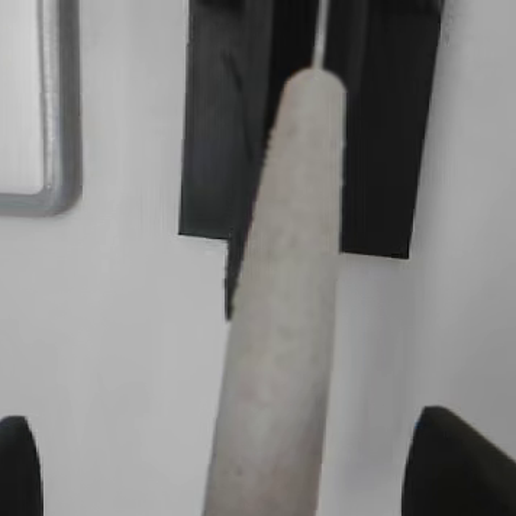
- To aim at the handle, where should the TCP go, across and up or down, in mm? Reply in plain English.
- Aiming the tool tip at the handle without moving forward requires 7 mm to the right and 25 mm up.
